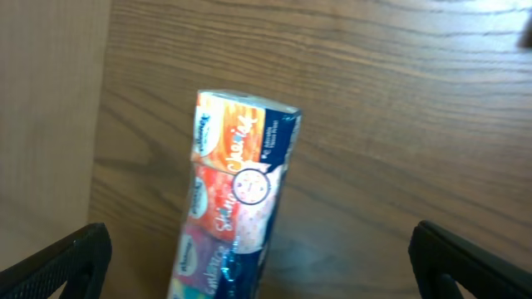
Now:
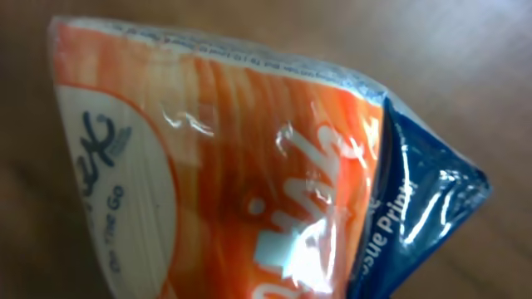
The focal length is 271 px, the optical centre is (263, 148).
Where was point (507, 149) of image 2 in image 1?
[350, 157]
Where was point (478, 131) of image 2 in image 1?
[334, 152]
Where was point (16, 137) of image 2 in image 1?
[170, 192]
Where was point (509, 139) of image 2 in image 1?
[348, 152]
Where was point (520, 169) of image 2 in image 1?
[361, 164]
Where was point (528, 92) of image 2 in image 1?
[344, 133]
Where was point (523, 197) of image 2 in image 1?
[370, 176]
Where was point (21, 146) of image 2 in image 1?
[171, 195]
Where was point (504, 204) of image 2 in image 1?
[365, 181]
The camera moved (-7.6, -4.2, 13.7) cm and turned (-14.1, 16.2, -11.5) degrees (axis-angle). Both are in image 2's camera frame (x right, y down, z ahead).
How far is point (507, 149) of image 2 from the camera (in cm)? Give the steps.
Match in image 1: (350, 157)
Lens distortion: small
Corrected for the turn = (350, 157) rotated by (14.1, -16.2, 11.5) degrees = (275, 100)
Disparity in x = 275 − 507 = -232 px
Pixels from centre = 275 − 263 = 12 px
Depth = (focal length × move right − pixels from centre × move ahead) / disparity = (271 × (-7.6) − 12 × 13.7) / (-232) = (-2059.6 − 164.4) / (-232) = -2224 / (-232) = 9.6 cm
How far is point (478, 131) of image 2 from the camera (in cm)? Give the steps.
Match in image 1: (334, 152)
Lens distortion: small
Corrected for the turn = (334, 152) rotated by (14.1, -16.2, 11.5) degrees = (261, 92)
Disparity in x = 261 − 478 = -217 px
Pixels from centre = 261 − 263 = -2 px
Depth = (focal length × move right − pixels from centre × move ahead) / disparity = (271 × (-7.6) − (-2) × 13.7) / (-217) = (-2059.6 − (-27.4)) / (-217) = -2032.2 / (-217) = 9.4 cm
